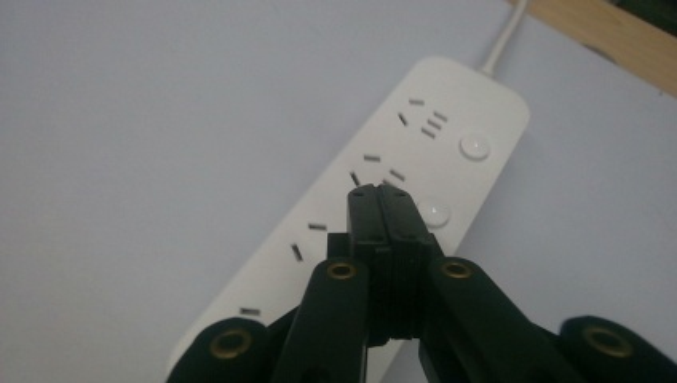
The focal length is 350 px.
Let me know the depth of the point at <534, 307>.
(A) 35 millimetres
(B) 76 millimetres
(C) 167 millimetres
(C) 167 millimetres
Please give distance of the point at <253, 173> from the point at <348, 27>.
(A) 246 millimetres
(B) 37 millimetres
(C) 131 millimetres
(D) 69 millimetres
(C) 131 millimetres
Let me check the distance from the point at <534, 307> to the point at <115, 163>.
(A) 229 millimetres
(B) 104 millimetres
(A) 229 millimetres
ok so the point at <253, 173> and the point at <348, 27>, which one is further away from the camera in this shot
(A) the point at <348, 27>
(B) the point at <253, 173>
(A) the point at <348, 27>
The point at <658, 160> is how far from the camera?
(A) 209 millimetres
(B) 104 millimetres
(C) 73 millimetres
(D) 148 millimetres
(A) 209 millimetres
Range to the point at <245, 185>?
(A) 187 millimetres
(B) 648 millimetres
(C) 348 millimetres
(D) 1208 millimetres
(A) 187 millimetres
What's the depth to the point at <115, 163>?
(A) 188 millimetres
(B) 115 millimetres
(A) 188 millimetres
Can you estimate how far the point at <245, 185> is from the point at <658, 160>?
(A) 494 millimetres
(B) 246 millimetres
(B) 246 millimetres
